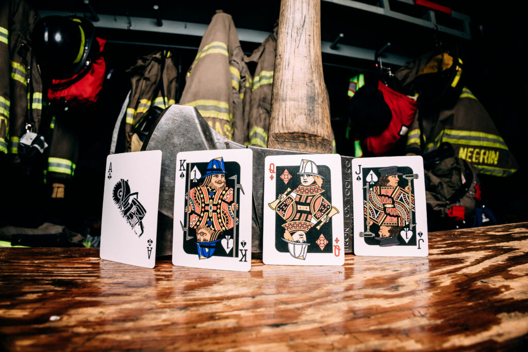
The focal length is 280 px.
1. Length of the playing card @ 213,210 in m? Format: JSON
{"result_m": 0.088}
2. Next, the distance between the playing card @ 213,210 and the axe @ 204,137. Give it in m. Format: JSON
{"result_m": 0.060}
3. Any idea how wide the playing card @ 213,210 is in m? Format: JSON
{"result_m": 0.057}
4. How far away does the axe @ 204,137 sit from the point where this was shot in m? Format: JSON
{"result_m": 0.230}
